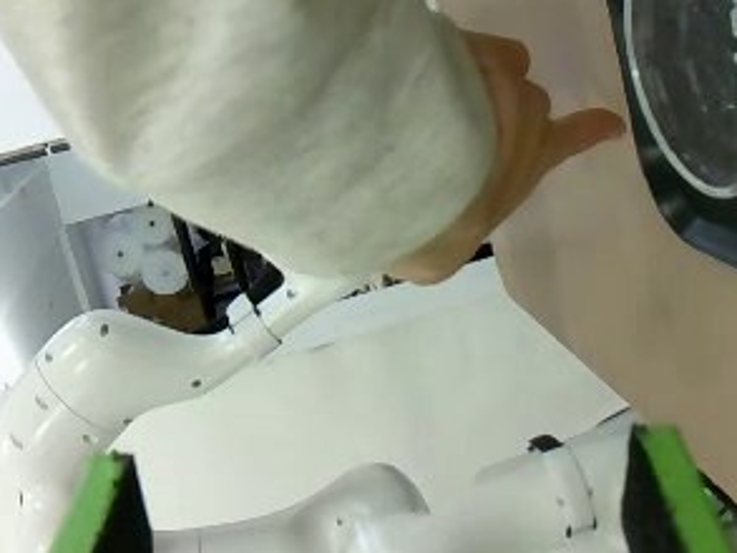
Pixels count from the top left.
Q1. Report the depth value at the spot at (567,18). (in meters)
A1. 0.780 meters

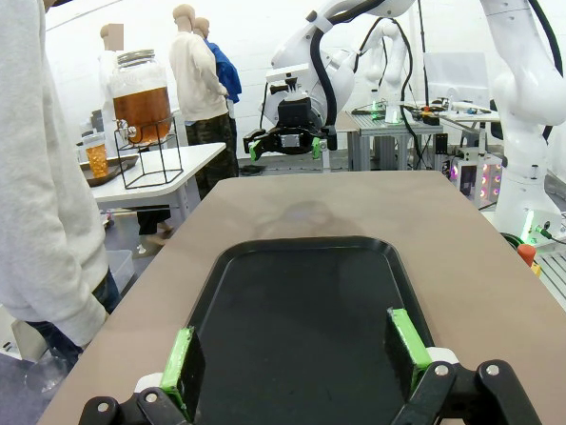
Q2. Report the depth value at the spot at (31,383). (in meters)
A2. 1.043 meters

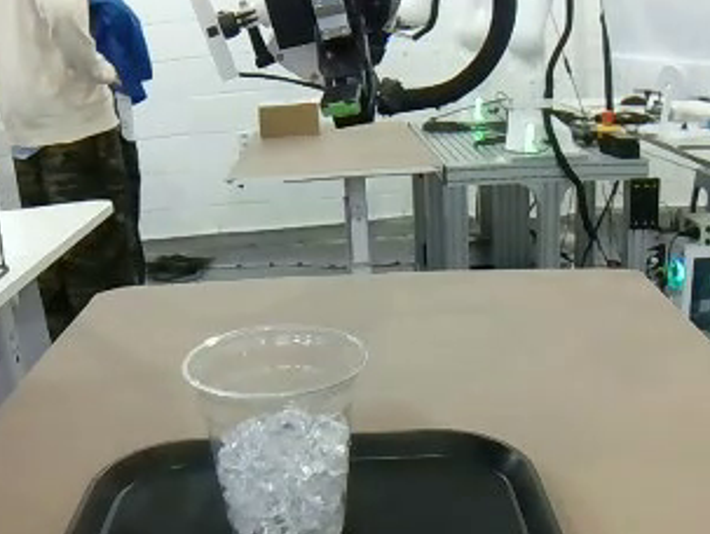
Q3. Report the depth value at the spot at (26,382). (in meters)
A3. 0.663 meters

